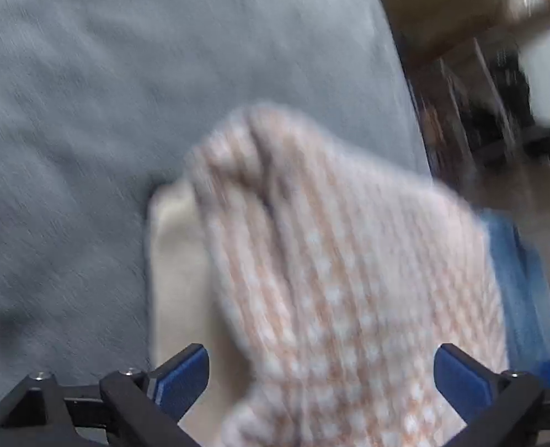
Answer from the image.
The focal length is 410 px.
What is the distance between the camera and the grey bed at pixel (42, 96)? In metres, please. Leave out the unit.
0.245
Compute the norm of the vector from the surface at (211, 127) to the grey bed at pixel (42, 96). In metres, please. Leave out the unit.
0.141
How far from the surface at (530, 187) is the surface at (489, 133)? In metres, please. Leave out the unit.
0.297
